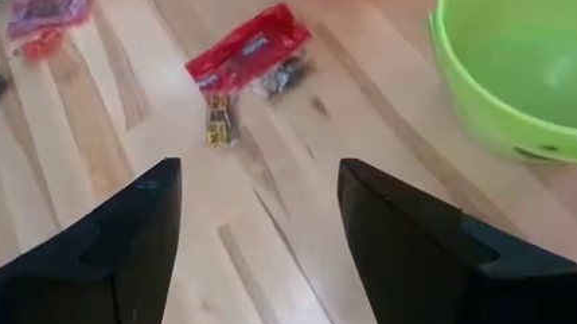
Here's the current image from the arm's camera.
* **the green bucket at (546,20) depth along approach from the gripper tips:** 22.8 centimeters.
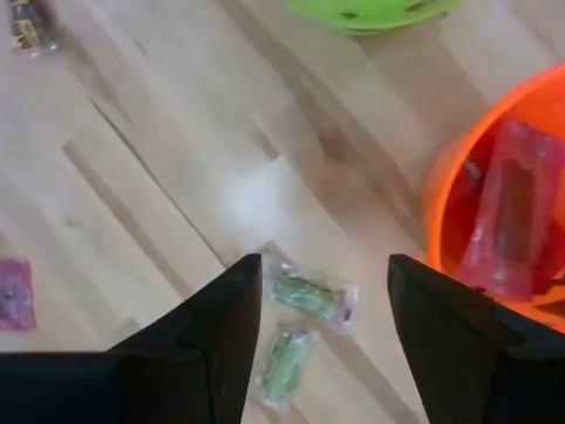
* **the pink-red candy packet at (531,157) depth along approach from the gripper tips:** 14.6 centimeters.
